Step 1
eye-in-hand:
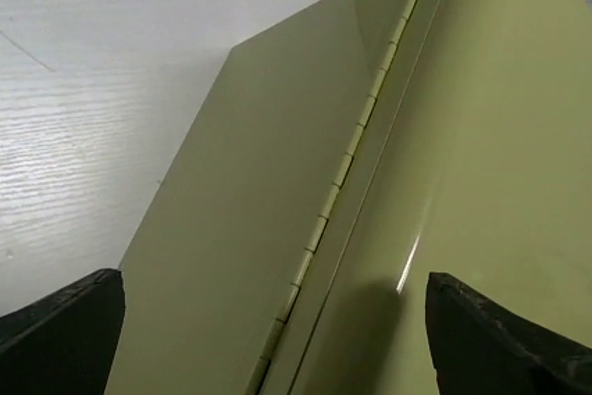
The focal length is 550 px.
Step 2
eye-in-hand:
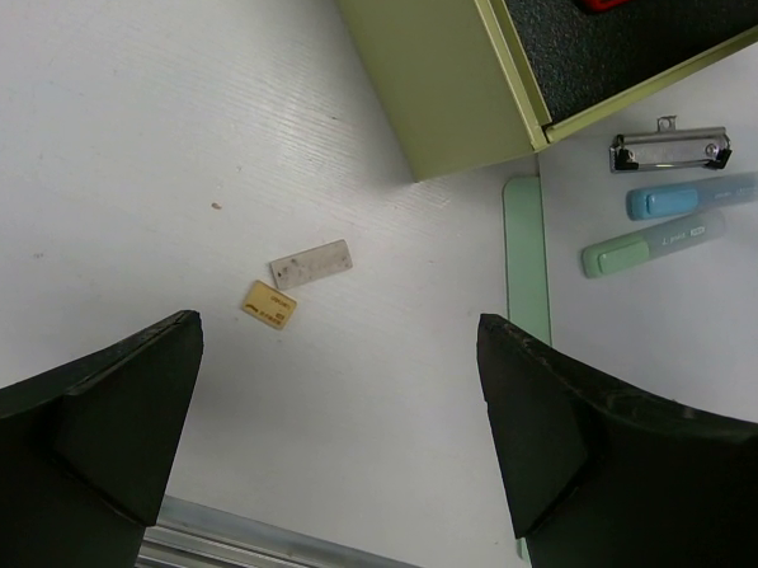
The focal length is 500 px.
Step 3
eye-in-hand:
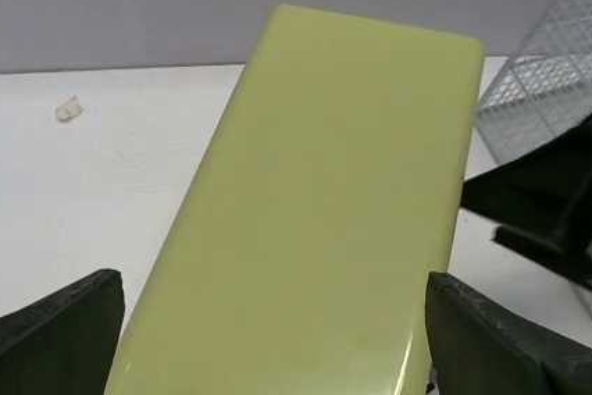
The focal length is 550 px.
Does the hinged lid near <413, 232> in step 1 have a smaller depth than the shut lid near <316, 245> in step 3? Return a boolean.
True
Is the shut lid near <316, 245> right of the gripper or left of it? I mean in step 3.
Right.
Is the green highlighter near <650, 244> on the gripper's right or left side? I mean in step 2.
Right.
